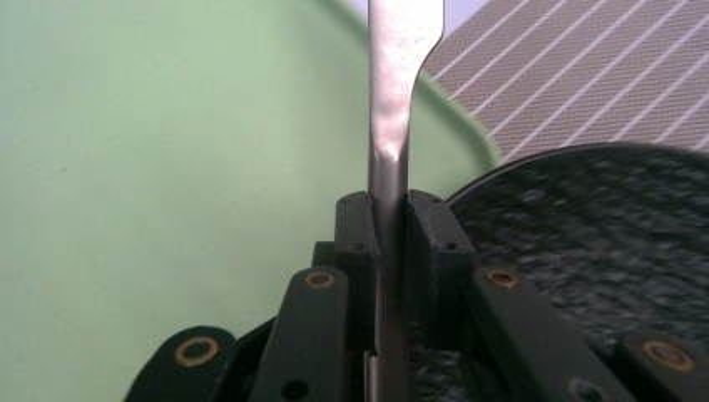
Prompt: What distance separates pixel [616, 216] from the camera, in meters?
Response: Around 0.137 metres.

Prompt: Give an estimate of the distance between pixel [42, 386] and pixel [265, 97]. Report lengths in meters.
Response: Around 0.168 metres.

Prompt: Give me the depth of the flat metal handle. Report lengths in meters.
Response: Around 0.099 metres.

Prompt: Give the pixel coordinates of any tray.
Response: [168, 168]

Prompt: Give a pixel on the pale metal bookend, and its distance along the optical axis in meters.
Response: This image doesn't seem to have a pale metal bookend in it.

